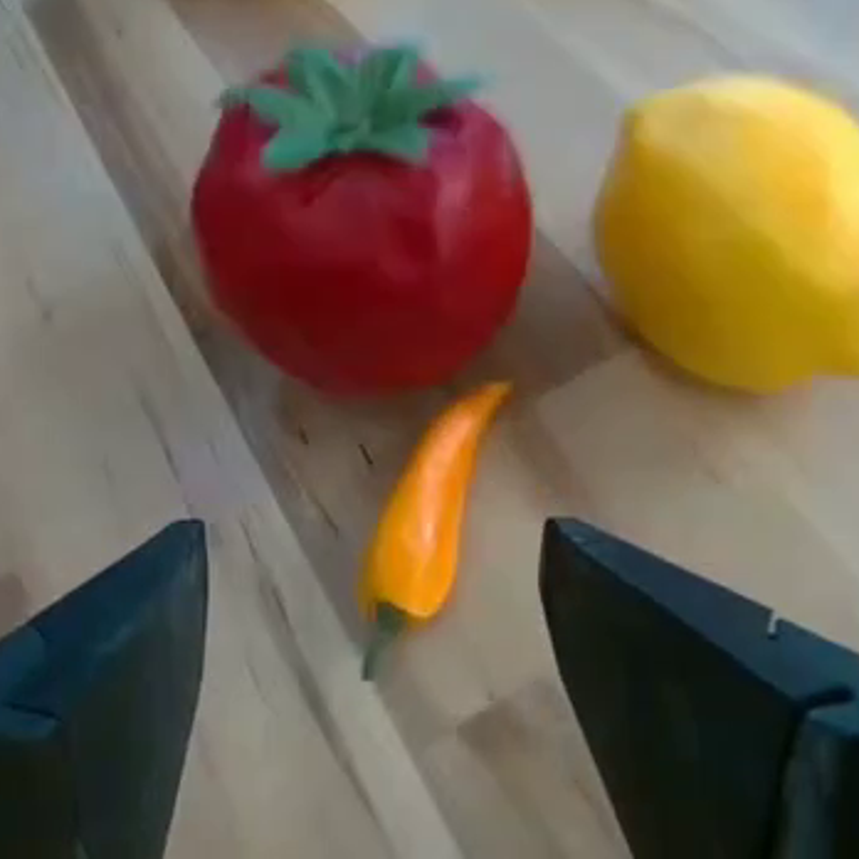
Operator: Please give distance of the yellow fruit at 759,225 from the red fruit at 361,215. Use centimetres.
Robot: 6.8 centimetres
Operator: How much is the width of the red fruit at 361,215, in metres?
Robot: 0.063 metres
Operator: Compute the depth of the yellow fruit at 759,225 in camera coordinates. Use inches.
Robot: 5.3 inches
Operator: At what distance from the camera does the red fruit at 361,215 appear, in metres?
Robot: 0.129 metres
